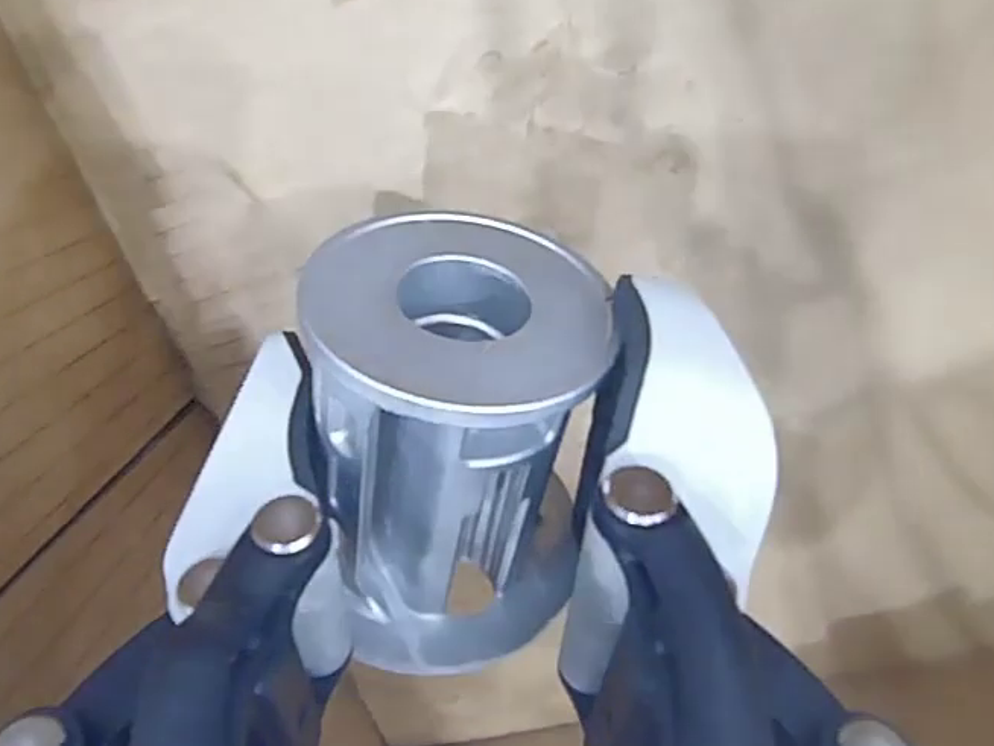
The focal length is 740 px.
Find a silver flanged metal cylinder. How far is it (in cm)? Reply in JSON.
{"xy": [415, 380], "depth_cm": 10.1}
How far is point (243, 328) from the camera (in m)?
0.205
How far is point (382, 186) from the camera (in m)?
0.185
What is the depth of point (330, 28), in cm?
17.2
